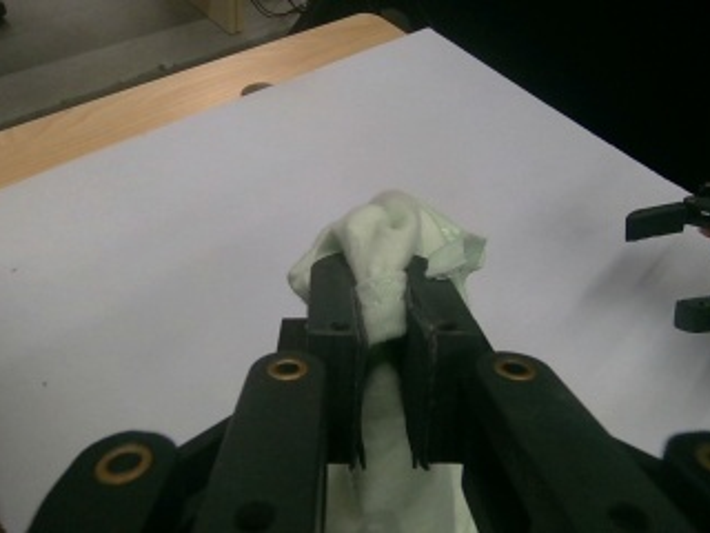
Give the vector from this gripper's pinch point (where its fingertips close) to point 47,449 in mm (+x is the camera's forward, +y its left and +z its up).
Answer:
(148, 177, -97)

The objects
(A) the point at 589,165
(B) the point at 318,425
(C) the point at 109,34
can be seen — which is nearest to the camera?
(B) the point at 318,425

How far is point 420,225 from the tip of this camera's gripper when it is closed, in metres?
0.022

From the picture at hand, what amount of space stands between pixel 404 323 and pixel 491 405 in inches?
1.17

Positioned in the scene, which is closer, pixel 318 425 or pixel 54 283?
pixel 318 425

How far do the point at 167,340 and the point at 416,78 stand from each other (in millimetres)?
402

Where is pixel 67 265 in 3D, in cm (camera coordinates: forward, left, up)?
(33.2, 20.7, 0.1)

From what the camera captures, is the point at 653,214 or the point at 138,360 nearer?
the point at 138,360

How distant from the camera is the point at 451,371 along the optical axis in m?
0.078

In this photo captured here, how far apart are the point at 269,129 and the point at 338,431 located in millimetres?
418

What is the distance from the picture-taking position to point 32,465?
0.256 meters

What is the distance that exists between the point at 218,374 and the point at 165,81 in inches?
13.89

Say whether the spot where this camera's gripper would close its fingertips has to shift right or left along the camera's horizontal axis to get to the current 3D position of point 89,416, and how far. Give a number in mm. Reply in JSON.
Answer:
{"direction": "left", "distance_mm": 160}

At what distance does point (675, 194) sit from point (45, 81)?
156.6cm

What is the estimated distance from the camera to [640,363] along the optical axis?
371 mm

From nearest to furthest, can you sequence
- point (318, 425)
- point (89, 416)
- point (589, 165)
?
1. point (318, 425)
2. point (89, 416)
3. point (589, 165)

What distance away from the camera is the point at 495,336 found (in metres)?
0.361

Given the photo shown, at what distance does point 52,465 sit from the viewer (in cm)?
25.8

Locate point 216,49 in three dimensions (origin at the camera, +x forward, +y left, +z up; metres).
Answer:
(1.573, 0.464, 0.721)

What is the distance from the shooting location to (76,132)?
0.438m

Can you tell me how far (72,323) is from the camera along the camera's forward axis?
0.308 metres

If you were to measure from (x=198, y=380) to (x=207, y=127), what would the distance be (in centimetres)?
25.1

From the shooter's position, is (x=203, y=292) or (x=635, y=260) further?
(x=635, y=260)

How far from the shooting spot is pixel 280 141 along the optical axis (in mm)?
449

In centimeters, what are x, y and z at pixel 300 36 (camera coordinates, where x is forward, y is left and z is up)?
(59.9, 6.9, 28.8)

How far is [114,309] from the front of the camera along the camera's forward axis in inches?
12.56

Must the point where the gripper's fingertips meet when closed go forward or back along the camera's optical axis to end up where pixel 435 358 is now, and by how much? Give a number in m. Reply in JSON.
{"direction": "back", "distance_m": 0.036}
